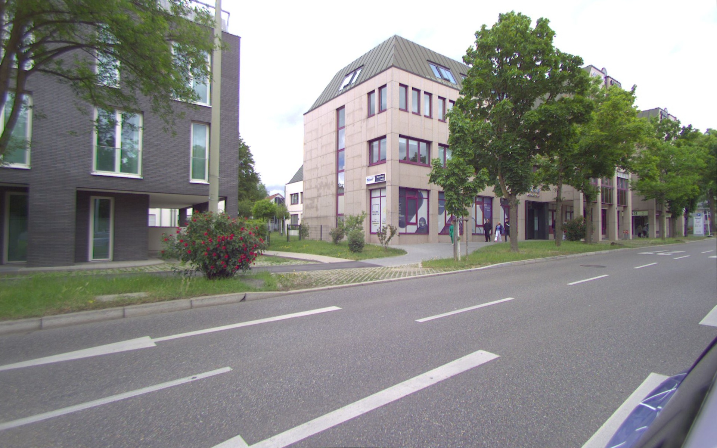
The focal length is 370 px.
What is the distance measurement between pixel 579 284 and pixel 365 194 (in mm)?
17483

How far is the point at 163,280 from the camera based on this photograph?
8.01m

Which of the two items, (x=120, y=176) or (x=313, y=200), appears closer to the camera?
(x=120, y=176)

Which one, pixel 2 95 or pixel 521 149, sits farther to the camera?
pixel 521 149

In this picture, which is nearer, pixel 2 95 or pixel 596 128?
pixel 2 95

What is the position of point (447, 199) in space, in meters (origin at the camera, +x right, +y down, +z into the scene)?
(3.82, -0.78, 15.09)

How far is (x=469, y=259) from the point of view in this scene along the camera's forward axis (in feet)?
45.2

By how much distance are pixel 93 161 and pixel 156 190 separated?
2.43 m

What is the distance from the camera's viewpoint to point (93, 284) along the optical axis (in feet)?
24.3

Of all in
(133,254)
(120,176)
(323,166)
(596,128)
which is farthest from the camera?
(323,166)

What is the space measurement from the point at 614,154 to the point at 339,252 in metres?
18.0

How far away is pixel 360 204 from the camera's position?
26116 millimetres

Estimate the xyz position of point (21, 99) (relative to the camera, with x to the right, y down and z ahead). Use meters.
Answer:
(-6.20, -2.15, 6.91)

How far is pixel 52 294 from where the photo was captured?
20.6 feet

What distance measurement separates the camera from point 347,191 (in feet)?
90.5

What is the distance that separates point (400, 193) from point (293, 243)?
25.3 ft

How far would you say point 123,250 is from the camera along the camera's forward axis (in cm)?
1615

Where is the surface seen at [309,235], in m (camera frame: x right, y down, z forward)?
(-3.46, 1.18, 29.15)

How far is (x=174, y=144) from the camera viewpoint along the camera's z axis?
16127mm

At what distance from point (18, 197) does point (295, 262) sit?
1337 cm

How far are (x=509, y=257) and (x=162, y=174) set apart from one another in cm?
1477

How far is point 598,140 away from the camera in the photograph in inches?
807

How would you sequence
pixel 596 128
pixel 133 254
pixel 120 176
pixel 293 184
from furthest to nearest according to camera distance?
pixel 293 184
pixel 596 128
pixel 133 254
pixel 120 176
